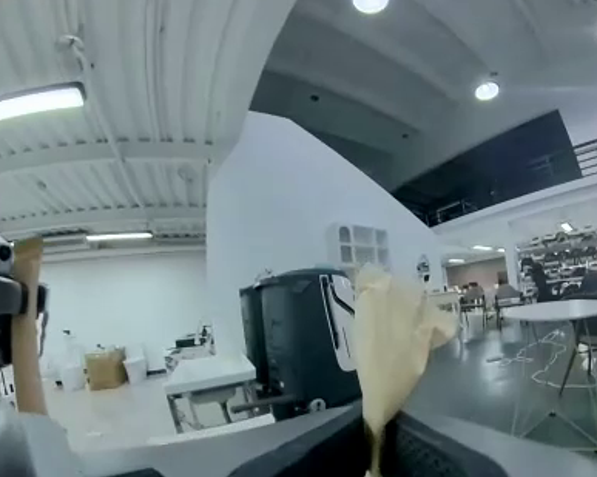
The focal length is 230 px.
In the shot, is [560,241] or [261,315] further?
[560,241]

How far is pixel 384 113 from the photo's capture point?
627.1 centimetres

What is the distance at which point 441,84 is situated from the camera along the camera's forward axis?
4.924 m

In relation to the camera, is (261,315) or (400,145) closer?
(261,315)

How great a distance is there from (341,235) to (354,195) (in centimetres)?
91.3

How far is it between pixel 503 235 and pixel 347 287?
5.327 meters

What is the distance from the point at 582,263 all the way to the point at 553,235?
0.935 metres

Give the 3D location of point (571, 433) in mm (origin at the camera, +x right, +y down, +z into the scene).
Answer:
(1217, 877, 324)

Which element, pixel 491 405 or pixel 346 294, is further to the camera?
pixel 346 294

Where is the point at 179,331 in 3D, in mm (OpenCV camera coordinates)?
(-2633, 1823, 4780)

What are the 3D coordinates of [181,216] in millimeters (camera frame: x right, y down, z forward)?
(-2015, -410, 4137)

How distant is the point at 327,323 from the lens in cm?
165.7

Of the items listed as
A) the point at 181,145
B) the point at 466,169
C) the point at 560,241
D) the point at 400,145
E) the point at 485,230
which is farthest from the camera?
the point at 400,145

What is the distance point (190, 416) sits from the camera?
170.9 cm

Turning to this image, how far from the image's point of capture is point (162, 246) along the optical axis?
5.169 metres

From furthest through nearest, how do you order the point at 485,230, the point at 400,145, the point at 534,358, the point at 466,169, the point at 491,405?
the point at 400,145
the point at 466,169
the point at 485,230
the point at 534,358
the point at 491,405

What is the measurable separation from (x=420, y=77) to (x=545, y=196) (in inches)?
164.42

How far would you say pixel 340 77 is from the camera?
17.586 ft

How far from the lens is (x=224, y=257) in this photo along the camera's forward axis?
2058 millimetres

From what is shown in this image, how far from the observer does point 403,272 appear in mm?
3734

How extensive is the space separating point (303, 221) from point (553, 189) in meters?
5.319

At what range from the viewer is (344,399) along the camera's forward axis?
1473 mm

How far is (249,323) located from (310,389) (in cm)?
83.3
